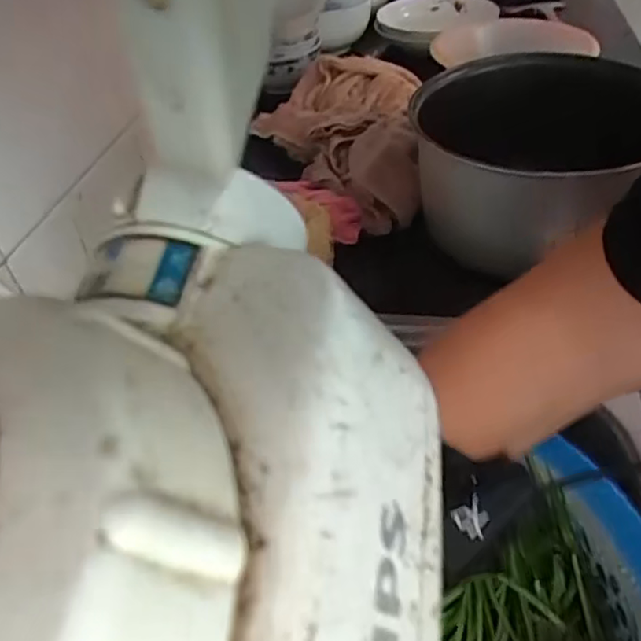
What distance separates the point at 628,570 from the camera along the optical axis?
0.996ft

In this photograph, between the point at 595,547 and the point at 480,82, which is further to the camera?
the point at 480,82

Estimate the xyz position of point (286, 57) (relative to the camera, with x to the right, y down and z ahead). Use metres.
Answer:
(-0.040, -0.316, 0.709)

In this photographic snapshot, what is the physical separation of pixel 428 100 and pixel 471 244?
0.451ft

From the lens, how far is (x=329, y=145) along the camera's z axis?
55.1 centimetres

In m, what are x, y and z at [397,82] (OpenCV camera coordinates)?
(0.087, -0.268, 0.660)

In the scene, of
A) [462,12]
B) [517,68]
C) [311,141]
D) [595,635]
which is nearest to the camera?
[595,635]

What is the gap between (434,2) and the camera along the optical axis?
2.851 feet

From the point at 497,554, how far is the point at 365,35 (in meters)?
0.740

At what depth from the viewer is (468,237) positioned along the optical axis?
0.537 metres

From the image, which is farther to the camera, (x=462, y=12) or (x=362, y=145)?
(x=462, y=12)

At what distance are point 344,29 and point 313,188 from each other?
39.7cm

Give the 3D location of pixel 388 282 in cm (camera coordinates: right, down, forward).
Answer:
(6.9, -3.9, 60.2)

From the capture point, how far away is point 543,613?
1.032 feet

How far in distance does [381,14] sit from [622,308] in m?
0.739

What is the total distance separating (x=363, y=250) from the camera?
1.842 feet

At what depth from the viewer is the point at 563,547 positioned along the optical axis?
33.5 cm

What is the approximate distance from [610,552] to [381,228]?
30.0 centimetres

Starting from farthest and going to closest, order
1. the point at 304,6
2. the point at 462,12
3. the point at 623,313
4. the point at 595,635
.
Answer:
the point at 462,12, the point at 304,6, the point at 595,635, the point at 623,313

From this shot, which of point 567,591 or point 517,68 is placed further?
point 517,68

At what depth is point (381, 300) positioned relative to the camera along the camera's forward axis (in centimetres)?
61.9

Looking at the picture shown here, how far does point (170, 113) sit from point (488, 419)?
2.639ft

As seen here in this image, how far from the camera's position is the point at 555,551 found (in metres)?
0.334
